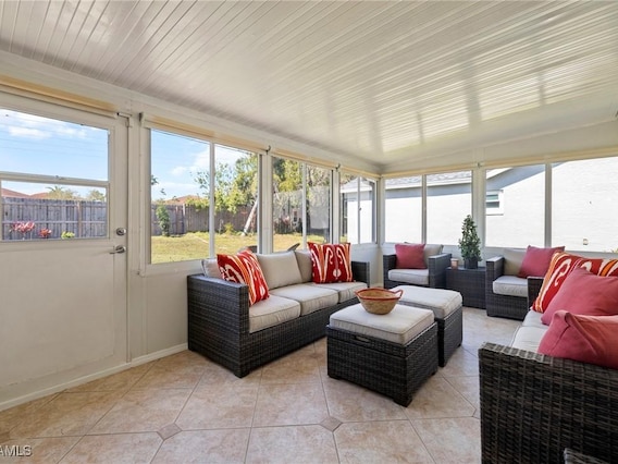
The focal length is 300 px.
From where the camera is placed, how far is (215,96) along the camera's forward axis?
2.67 meters

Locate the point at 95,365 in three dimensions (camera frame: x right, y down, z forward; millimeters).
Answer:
(-1671, 1041, 2292)

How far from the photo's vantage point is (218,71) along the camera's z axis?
2.24m

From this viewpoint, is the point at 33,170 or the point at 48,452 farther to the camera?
the point at 33,170

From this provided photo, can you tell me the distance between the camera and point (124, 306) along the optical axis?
8.10 feet

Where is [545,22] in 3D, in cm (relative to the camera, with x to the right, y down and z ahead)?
(144, -127, 182)

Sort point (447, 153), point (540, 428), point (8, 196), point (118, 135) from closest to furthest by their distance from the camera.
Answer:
point (540, 428) < point (8, 196) < point (118, 135) < point (447, 153)

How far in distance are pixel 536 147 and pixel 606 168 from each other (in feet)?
2.57

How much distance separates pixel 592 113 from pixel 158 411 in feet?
17.2

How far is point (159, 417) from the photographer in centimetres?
180

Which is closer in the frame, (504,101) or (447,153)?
(504,101)

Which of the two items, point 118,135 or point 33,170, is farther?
point 118,135

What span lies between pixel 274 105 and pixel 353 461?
9.25 ft

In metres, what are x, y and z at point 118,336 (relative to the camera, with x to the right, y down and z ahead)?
(-1.57, 0.86, 2.42)

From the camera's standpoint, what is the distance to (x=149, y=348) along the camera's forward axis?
2606mm

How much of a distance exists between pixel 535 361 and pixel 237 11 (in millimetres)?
2102

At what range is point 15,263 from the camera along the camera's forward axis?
1959 millimetres

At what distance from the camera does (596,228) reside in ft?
12.5

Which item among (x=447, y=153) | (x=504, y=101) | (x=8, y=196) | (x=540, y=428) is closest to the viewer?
(x=540, y=428)

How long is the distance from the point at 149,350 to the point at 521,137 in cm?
530

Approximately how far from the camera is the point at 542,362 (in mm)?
1043

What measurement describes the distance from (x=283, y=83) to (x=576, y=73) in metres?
2.45

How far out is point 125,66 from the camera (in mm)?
2144
